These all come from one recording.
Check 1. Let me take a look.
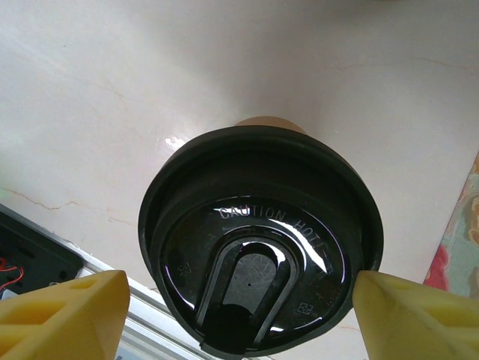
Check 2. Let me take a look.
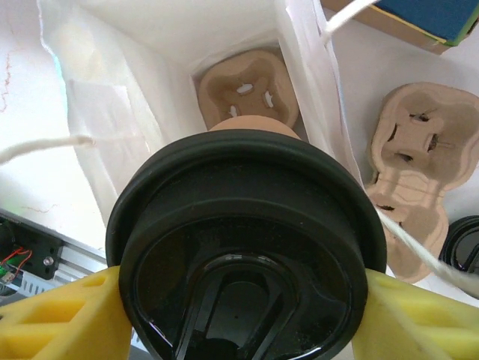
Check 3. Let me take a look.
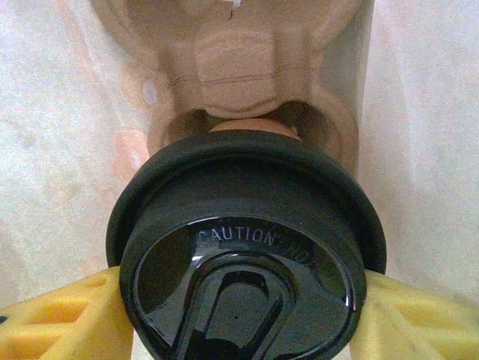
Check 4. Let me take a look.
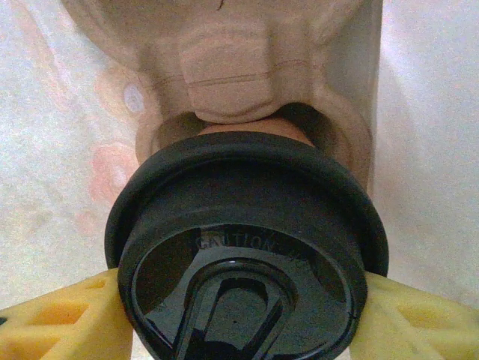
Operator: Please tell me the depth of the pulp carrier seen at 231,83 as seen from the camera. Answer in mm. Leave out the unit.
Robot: 109
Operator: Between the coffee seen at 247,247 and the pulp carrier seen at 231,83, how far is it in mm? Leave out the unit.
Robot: 65
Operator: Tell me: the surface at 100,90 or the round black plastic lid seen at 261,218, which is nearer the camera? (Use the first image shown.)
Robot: round black plastic lid seen at 261,218
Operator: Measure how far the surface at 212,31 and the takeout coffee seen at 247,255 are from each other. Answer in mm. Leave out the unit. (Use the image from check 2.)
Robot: 243
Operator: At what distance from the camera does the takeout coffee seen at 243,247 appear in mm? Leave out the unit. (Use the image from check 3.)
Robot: 71
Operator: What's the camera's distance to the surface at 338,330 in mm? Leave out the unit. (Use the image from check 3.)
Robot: 80
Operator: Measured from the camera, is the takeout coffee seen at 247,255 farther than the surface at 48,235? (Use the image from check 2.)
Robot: no
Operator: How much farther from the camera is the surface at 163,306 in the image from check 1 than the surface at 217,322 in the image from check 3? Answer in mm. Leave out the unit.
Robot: 178
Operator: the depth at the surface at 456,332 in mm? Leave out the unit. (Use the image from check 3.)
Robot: 60
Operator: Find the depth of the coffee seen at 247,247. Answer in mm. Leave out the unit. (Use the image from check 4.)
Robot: 70
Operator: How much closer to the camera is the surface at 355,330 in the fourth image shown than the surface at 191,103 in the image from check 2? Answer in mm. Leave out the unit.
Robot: 240
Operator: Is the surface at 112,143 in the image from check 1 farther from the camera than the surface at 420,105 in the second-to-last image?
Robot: yes
